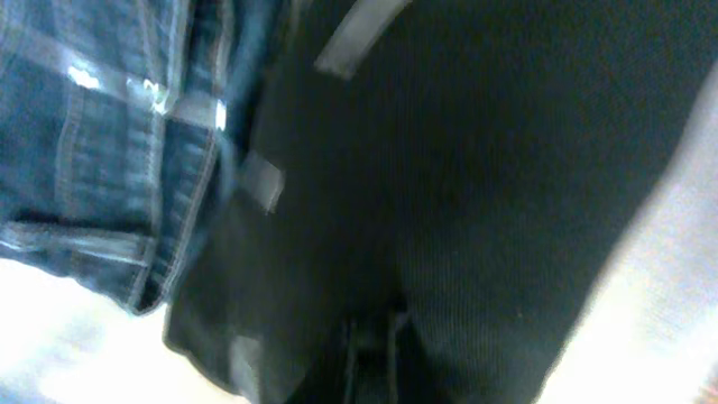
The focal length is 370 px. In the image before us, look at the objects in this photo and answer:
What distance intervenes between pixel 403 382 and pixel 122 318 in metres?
0.315

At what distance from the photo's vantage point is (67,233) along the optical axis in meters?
0.168

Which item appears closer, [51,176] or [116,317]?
[51,176]

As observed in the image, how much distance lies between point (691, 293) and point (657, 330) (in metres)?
0.030

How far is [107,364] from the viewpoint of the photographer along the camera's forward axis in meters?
0.311

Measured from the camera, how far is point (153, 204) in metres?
0.173

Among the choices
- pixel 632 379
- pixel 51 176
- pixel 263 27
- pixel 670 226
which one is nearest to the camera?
pixel 263 27

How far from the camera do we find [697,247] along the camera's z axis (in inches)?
8.19

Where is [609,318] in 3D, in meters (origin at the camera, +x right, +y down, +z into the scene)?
(0.160, 0.074, 0.227)

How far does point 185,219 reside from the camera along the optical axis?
17.9cm

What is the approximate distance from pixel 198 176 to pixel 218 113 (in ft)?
0.109

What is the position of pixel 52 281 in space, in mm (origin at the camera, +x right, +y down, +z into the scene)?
(-249, 66, 295)

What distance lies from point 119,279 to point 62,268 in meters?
0.033

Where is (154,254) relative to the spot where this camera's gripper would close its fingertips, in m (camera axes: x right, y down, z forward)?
(-0.099, -0.008, 0.084)

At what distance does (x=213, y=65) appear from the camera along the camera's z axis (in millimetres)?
147

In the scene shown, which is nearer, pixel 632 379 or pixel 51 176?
pixel 51 176

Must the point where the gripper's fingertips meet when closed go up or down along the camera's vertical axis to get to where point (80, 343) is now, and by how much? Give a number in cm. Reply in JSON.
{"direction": "down", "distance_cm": 8.9}

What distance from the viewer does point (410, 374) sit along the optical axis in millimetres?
64

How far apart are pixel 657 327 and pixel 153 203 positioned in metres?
0.298

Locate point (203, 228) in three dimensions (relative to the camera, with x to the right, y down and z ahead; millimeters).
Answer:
(-76, 14, 182)

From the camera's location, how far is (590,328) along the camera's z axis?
23.0 cm

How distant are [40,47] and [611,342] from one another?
0.340m

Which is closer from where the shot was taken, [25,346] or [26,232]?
[26,232]

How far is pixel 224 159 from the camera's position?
0.562 feet

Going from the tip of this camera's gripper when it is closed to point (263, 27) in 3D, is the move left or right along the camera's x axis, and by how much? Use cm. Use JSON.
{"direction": "left", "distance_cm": 3.6}

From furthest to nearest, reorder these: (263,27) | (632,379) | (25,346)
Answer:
1. (25,346)
2. (632,379)
3. (263,27)

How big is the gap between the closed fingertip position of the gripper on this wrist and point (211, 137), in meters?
0.115
